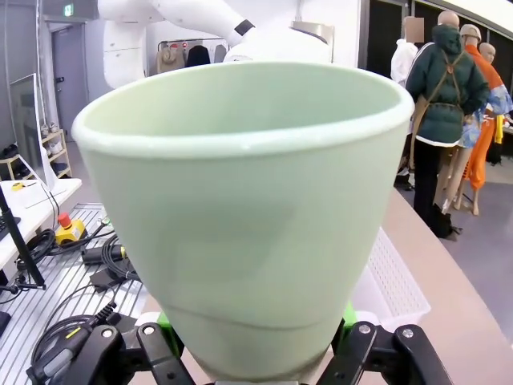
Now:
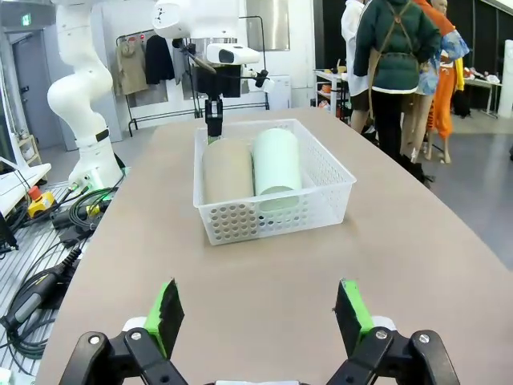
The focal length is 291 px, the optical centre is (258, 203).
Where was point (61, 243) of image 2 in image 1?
[91, 286]
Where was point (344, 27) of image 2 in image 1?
[393, 69]
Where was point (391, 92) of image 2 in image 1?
[434, 144]
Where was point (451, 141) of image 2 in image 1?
[481, 191]
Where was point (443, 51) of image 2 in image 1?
[488, 105]
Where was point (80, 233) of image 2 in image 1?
[113, 278]
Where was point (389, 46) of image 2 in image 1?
[438, 97]
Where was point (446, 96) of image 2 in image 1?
[484, 148]
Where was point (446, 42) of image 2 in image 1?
[493, 96]
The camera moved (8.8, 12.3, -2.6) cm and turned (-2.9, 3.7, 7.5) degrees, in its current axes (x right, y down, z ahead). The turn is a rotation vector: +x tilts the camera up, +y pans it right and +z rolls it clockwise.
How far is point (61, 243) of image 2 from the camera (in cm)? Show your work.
In image 1: (91, 286)
Lens distortion: too large to triangulate
Depth by eye ≈ 64.1 cm
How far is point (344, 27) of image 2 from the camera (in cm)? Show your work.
In image 1: (393, 69)
Lens distortion: too large to triangulate
Depth by eye ≈ 180.3 cm
